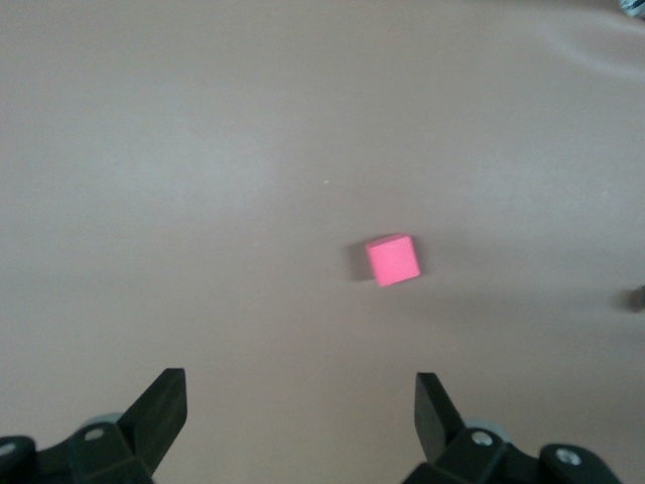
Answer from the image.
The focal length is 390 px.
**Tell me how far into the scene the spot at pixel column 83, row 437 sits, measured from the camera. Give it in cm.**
10.3 cm

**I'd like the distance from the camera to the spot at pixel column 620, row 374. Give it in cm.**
63.6 cm

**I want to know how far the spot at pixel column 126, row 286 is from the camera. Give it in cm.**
62.6 cm

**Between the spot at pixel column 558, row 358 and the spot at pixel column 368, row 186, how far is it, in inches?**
16.6 in

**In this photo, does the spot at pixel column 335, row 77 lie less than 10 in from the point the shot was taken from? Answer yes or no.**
no

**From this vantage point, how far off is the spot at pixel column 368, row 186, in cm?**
60.6 cm

